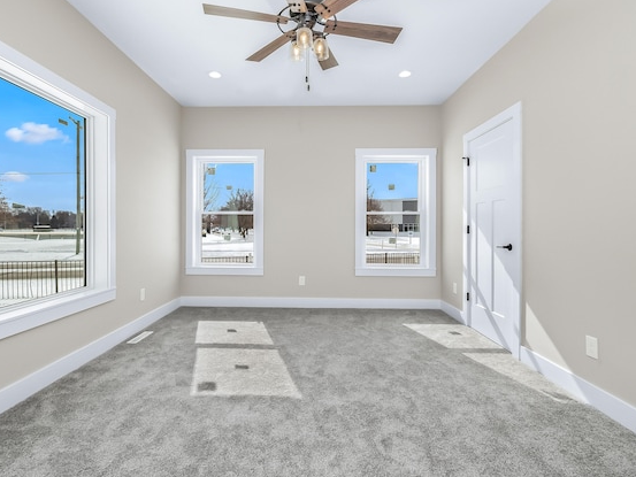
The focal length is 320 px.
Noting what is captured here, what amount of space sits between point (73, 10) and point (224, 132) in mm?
2076

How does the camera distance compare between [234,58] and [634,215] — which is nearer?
[634,215]

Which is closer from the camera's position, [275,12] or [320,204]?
[275,12]

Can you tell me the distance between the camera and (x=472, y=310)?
3.56 meters

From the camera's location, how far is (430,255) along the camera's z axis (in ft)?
14.4

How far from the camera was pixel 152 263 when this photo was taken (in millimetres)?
3701

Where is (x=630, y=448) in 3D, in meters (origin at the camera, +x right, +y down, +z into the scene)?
(1.57, 1.06, 1.59)

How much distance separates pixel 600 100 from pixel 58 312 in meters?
3.90

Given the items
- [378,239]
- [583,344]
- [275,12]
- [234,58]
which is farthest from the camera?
[378,239]

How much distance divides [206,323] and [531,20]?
4.19 meters

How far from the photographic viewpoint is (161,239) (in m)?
3.91

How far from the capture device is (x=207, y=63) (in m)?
3.28

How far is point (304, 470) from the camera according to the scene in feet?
4.70

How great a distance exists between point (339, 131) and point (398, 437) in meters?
3.70

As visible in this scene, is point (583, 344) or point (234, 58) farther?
point (234, 58)

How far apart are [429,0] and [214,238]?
367cm

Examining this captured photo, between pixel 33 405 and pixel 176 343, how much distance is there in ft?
3.74

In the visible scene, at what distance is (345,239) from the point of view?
14.5ft

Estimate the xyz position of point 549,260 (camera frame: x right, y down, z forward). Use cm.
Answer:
(173, 16, 239)

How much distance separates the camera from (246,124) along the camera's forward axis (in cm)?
442

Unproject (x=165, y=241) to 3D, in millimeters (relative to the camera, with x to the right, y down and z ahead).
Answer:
(-1912, 44, 4004)

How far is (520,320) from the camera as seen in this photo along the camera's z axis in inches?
105

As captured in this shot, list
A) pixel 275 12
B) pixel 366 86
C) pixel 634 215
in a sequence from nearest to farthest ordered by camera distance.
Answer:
pixel 634 215 → pixel 275 12 → pixel 366 86
